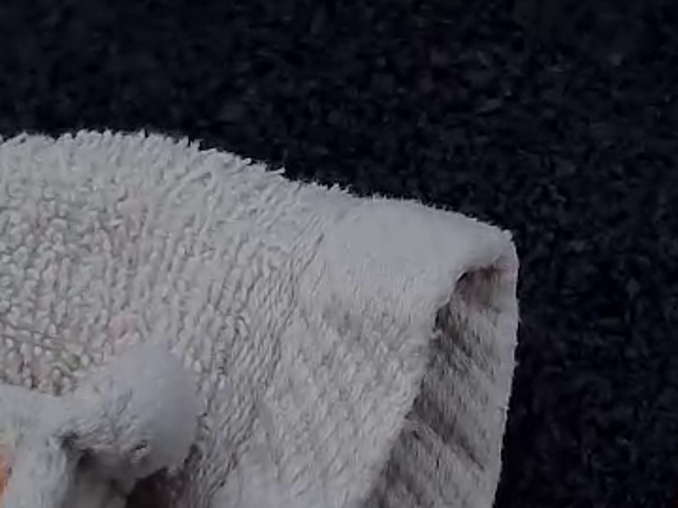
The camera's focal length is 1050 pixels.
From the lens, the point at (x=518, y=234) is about 12.9 cm away.
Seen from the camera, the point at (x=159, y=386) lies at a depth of 11.0 cm.
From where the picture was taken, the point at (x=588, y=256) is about 12.7 cm away.
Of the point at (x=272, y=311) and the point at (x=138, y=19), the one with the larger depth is the point at (x=138, y=19).
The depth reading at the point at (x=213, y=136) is 14.1 cm.
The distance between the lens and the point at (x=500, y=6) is 14.3 cm.
